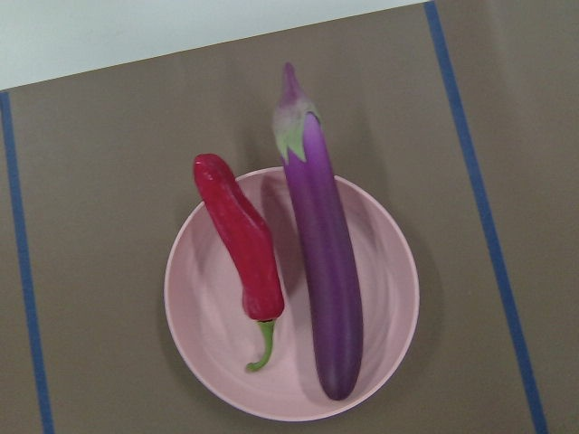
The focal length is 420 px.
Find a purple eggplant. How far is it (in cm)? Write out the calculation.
Location: (318, 210)
Edge pixels: (299, 234), (346, 225)
Size in the image = √((346 − 299)² + (234 − 225)²) = 48 px
True size ≈ 3.5 cm
Distance = focal length × true size ÷ size in the image = 420 × 3.5 ÷ 48 = 30.6 cm
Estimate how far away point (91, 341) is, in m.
0.366
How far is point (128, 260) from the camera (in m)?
0.372
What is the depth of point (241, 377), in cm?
34.4
